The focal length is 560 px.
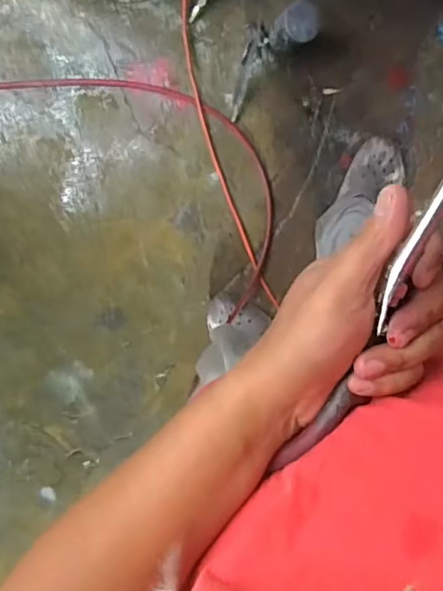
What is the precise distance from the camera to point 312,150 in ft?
4.51

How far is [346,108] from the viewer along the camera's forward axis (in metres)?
1.36

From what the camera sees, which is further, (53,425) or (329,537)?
(53,425)

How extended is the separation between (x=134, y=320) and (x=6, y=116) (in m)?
0.60

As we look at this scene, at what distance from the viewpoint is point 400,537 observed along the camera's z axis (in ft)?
0.84

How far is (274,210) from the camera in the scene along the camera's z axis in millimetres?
1362

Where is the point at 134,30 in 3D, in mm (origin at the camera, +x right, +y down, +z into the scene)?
(-209, -631, 1376)

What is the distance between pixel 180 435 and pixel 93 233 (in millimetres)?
1191

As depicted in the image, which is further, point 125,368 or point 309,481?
point 125,368

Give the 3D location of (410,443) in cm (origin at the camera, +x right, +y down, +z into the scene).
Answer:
(9.6, 7.6, 28.3)

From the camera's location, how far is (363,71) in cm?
133.9

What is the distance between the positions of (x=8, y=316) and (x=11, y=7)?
75.1cm

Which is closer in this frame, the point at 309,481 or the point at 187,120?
the point at 309,481

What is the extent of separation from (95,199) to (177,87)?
337mm

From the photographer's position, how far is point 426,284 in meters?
0.29

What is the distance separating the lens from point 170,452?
31.1 centimetres

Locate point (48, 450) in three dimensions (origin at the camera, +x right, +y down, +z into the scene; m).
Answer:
(-0.468, 0.424, 1.502)

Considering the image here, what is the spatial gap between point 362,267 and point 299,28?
106.7cm

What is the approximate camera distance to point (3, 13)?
1371 millimetres

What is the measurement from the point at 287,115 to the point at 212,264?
0.40m

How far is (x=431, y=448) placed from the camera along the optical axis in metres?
0.28
